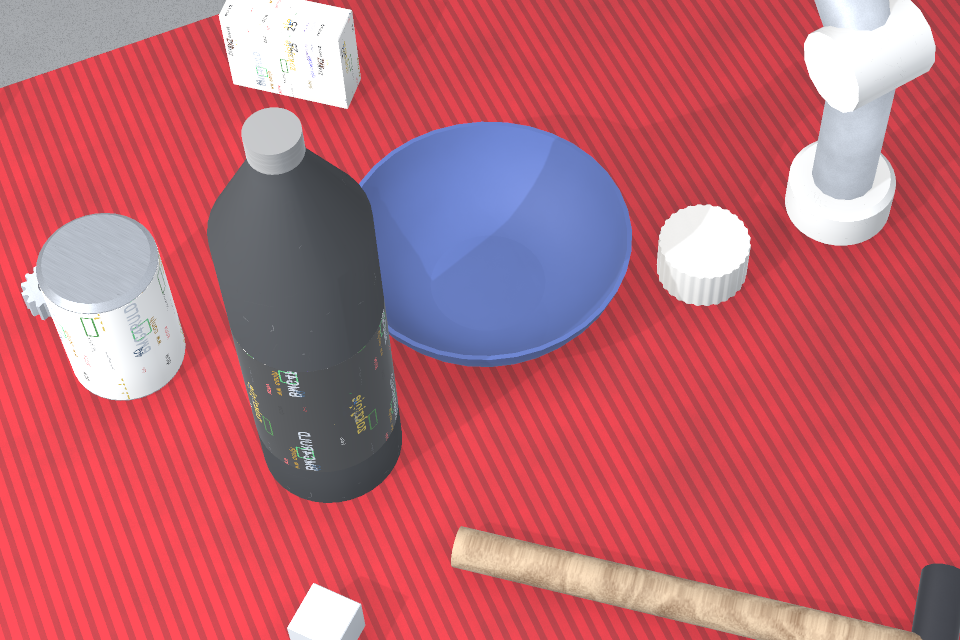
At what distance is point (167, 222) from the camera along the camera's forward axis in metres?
1.29

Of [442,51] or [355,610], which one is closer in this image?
[355,610]

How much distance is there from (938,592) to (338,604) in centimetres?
34.8

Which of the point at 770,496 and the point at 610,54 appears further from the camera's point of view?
the point at 610,54

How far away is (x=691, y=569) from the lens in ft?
3.73

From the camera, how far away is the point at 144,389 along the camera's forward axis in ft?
3.95

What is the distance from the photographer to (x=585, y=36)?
4.500ft

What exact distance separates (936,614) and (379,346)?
35.5 cm

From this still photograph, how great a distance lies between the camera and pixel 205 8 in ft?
8.32

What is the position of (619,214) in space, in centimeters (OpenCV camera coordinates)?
(9.0, -6.8, 122.1)

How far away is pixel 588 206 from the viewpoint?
1.25 m

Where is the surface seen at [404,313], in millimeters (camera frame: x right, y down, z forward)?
(-49, -4, 1229)

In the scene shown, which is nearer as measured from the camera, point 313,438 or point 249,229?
point 249,229

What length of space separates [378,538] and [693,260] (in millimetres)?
272

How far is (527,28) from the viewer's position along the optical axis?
1.38 meters

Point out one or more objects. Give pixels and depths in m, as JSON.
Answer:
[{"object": "bowl", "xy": [495, 242], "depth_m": 1.269}, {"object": "can", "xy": [112, 305], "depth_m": 1.126}]

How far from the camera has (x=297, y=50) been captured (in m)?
1.30

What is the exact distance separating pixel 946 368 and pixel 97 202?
580mm
